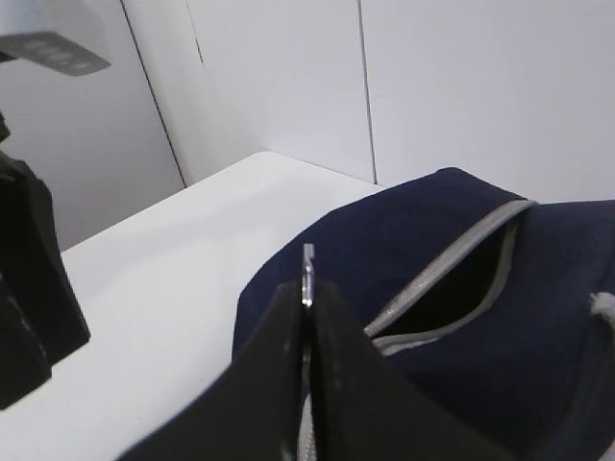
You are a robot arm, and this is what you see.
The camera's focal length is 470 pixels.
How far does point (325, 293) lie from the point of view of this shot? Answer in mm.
About 108 millimeters.
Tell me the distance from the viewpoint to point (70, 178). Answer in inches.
Somewhere near 42.5 inches.
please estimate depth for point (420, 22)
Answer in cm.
It's about 54.7 centimeters away.
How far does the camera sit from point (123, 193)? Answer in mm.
I'd estimate 1188 millimeters.
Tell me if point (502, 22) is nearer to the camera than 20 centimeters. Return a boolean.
False
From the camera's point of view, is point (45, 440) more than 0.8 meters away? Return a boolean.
False
